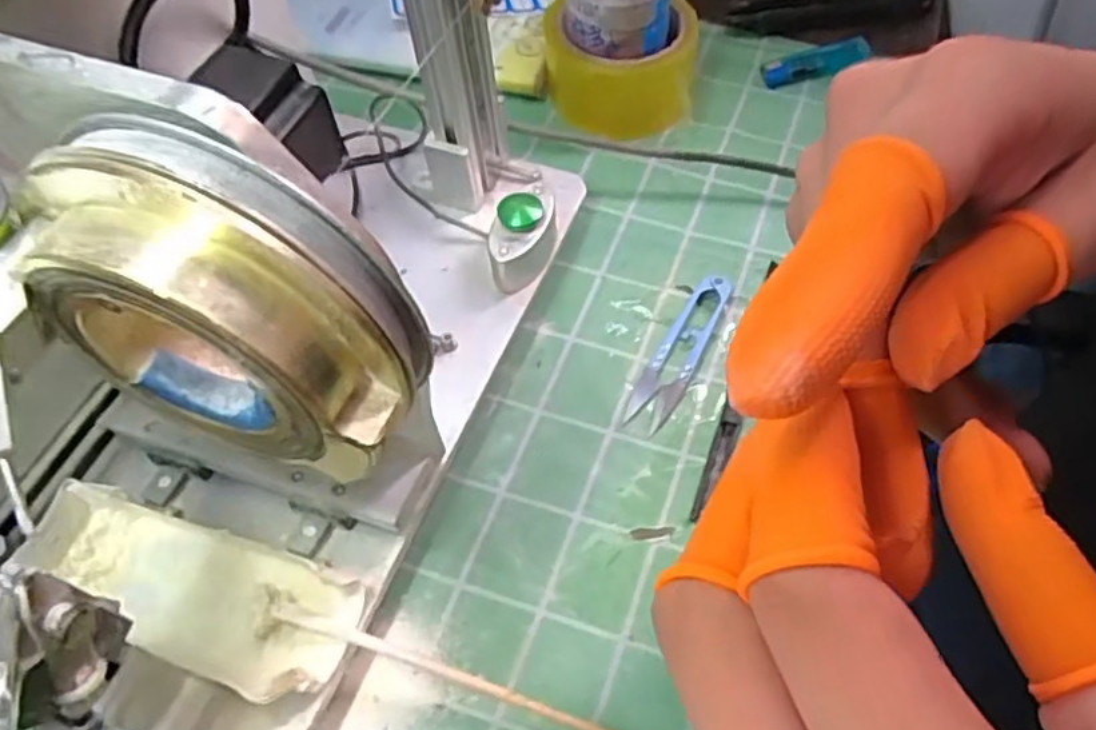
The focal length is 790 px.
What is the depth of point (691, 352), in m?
0.414
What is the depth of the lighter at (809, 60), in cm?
54.9
